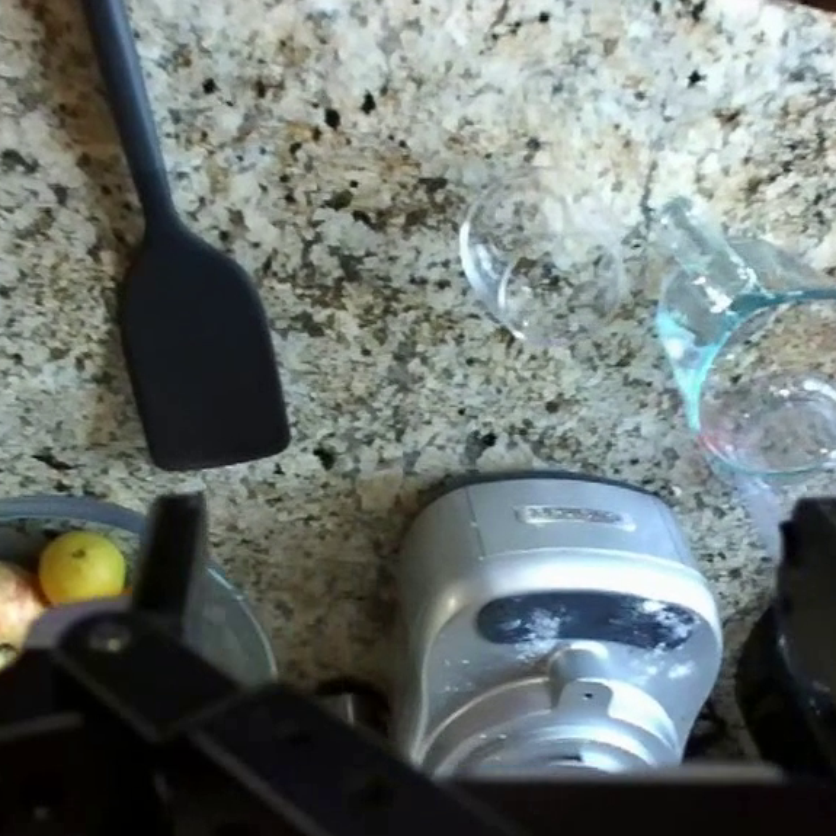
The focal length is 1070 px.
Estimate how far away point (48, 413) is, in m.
0.716
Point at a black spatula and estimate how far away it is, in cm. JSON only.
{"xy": [195, 324], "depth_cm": 66.4}
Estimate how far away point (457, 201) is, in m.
0.637
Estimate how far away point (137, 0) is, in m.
0.568
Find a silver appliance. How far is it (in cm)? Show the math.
Location: (557, 601)
Edge pixels: (402, 623), (720, 628)
Size in the image = √((720 - 402)² + (628 - 623)²) = 318 px
Real size ≈ 19.8 cm
Distance from the camera = focal length × real size / size in the image = 1070 × 19.8 / 318 = 66.6 cm
